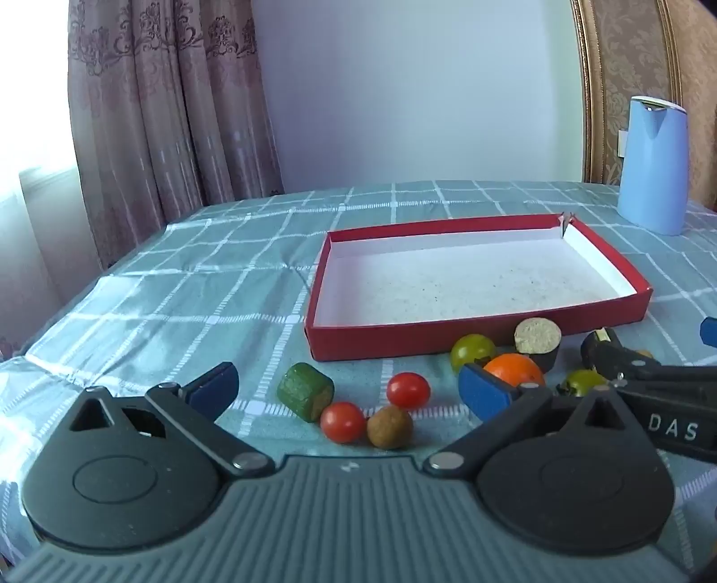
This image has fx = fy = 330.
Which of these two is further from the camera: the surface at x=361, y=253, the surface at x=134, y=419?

the surface at x=361, y=253

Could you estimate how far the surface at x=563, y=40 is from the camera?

713 mm

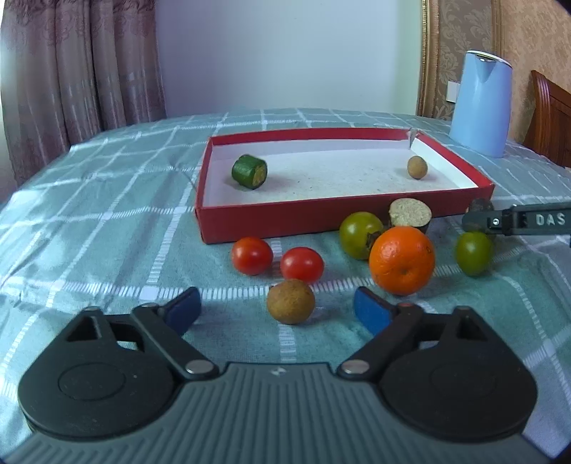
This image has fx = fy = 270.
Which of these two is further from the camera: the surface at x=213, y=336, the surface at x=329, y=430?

the surface at x=213, y=336

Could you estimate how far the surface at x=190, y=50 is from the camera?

1019 mm

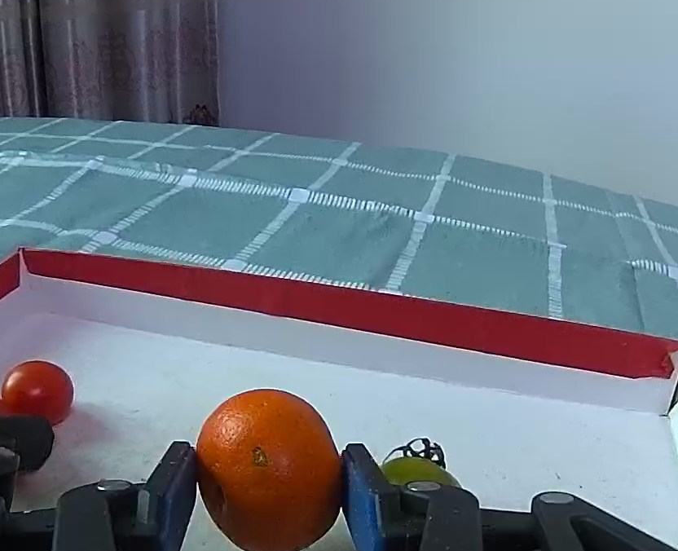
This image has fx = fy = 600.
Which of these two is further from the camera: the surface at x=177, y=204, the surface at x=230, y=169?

the surface at x=230, y=169

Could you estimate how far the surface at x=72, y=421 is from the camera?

212 mm

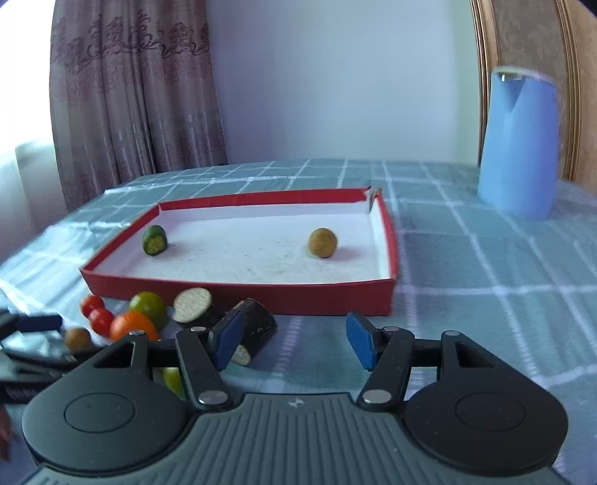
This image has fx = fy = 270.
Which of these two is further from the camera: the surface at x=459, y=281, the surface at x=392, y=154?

the surface at x=392, y=154

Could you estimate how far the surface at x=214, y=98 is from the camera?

1255 mm

